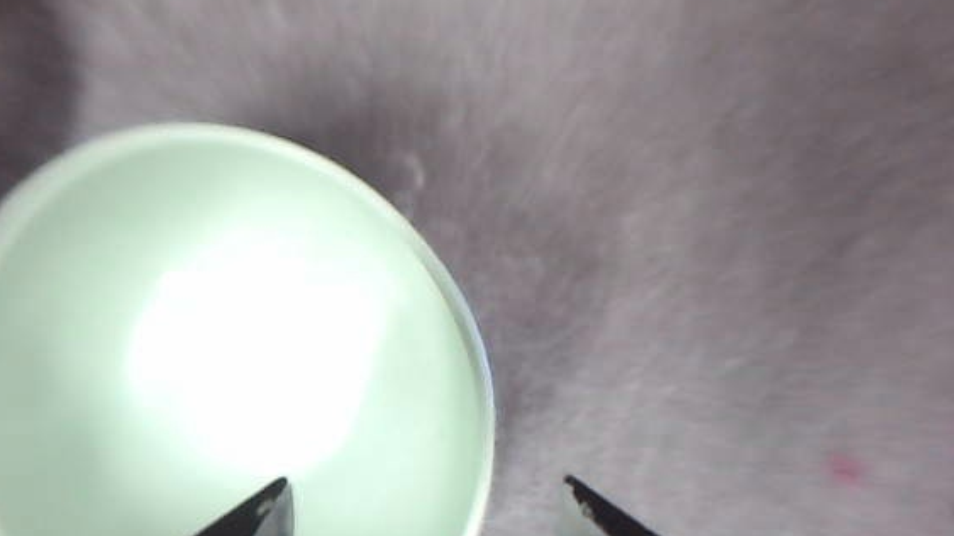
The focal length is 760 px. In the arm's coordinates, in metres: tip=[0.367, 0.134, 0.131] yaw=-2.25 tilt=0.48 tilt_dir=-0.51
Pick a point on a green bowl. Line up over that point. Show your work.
Green bowl: pixel (194, 318)
Spot straight below the gripper: (444, 475)
Gap right in the image ≈ -0.078 m
Gap up in the image ≈ 0.044 m
Image right, in the arm's axes = (cos(yaw), sin(yaw)) = (cos(-2.25), sin(-2.25)) = (-0.628, -0.778)
Image up, in the arm's axes = (-sin(yaw), cos(yaw)) = (0.778, -0.628)
Move = gap right × image right + gap up × image up = -0.078 × (-0.628, -0.778) + 0.044 × (0.778, -0.628) = (0.083, 0.033) m
New position = tip + move = (0.367, 0.134) + (0.083, 0.033) = (0.450, 0.167) m
Distance to move = √(0.083² + 0.033²) = 0.089 m
Lined up before moving (within 0.02 m)? 0.089 ≥ 0.02, so no
